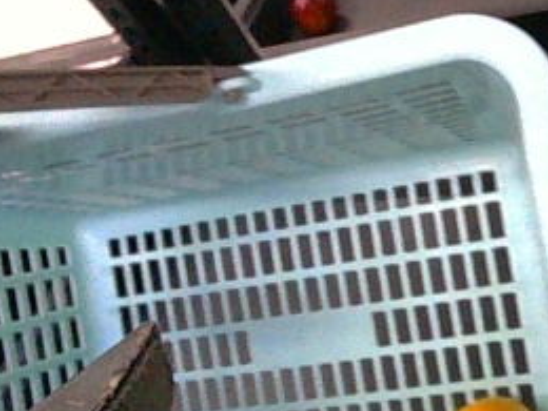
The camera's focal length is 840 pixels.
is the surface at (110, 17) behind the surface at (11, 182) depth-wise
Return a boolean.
True
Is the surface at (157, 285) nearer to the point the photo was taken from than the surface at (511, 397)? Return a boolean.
False
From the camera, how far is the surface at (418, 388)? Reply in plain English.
Close to 20.5 in.
